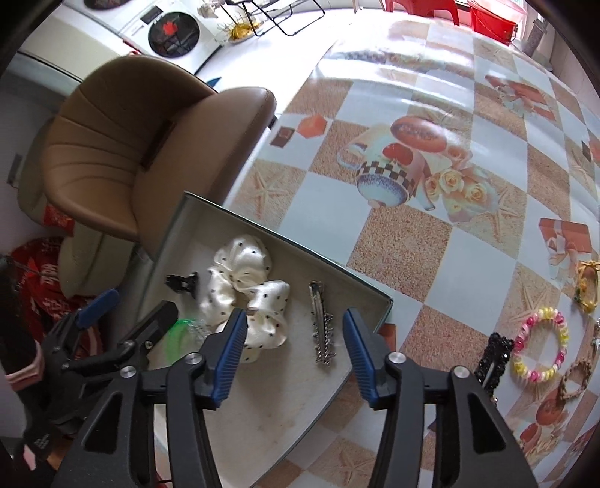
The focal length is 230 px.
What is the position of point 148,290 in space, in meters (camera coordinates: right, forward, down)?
(-0.157, 0.212, 0.037)

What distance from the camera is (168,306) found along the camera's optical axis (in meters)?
0.138

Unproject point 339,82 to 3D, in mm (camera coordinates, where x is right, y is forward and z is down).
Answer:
(50, 198, -192)

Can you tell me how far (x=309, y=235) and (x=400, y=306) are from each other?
0.292ft

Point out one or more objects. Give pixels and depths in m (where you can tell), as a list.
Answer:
- black beaded clip (491, 357)
- silver hair clip (322, 327): 0.156 m
- braided tan ring (573, 378)
- pink-and-yellow bead bracelet (540, 345)

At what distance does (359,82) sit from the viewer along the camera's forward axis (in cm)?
18.9

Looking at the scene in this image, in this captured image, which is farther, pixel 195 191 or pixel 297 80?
pixel 297 80

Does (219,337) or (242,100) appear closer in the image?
(219,337)

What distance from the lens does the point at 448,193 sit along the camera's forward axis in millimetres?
145

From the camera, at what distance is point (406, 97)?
0.549 ft

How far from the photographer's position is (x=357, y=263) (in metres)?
0.167

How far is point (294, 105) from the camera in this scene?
0.215 m

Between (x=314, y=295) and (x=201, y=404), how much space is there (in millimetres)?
112

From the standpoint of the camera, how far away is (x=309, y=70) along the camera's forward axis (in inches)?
36.76

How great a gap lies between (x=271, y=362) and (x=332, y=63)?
33.0 cm

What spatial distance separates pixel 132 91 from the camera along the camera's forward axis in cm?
41.9

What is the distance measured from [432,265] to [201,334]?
0.649ft

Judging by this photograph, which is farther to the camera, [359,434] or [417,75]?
[417,75]
